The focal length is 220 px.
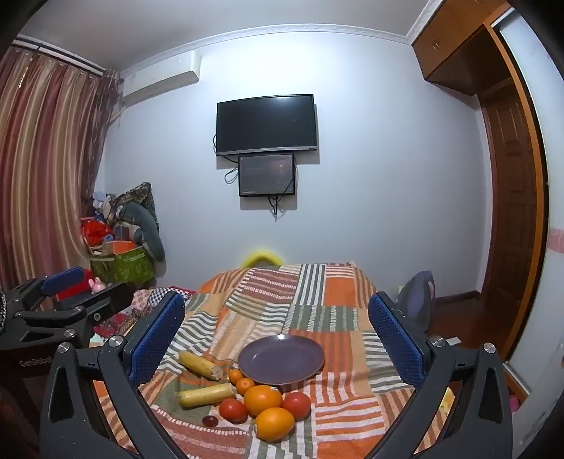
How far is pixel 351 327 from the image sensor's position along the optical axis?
1.877 ft

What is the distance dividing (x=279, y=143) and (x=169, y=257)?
4.195 feet

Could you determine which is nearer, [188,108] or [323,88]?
[323,88]

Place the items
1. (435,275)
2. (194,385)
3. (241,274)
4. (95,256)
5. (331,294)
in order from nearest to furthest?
(194,385)
(331,294)
(241,274)
(95,256)
(435,275)

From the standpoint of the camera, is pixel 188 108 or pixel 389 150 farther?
pixel 188 108

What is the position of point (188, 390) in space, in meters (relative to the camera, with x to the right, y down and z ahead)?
(-0.159, 0.283, 0.298)

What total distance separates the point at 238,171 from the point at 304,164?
18.93 inches

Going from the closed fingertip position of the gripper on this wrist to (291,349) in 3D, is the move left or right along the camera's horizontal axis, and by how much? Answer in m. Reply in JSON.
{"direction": "right", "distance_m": 0.036}

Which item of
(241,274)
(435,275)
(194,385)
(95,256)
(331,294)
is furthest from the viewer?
(435,275)

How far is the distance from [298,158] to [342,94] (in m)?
0.63

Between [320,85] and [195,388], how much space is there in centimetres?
183.0

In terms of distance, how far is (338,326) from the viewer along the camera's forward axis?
0.58 meters

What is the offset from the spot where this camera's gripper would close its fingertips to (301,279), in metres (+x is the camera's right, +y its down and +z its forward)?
(0.096, 0.139, 0.696)

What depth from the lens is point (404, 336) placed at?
76mm

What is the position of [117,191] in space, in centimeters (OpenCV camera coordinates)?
(-153.5, -41.1, 167.6)

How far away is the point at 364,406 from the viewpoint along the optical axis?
0.876 ft

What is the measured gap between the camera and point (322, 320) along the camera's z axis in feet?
1.99

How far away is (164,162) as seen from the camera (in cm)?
158.5

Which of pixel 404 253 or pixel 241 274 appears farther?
pixel 404 253

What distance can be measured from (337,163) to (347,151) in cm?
11.8

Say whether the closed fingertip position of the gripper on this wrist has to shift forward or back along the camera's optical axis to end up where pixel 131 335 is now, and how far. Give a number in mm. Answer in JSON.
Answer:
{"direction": "back", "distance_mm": 57}

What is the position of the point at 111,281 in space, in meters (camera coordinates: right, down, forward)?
(-1.247, 0.358, 1.288)

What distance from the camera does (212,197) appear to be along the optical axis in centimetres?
158.4

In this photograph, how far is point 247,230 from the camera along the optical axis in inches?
62.76

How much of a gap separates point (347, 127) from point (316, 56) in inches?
27.38

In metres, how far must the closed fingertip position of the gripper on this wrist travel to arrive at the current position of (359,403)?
0.33

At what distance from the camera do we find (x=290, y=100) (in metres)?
1.34
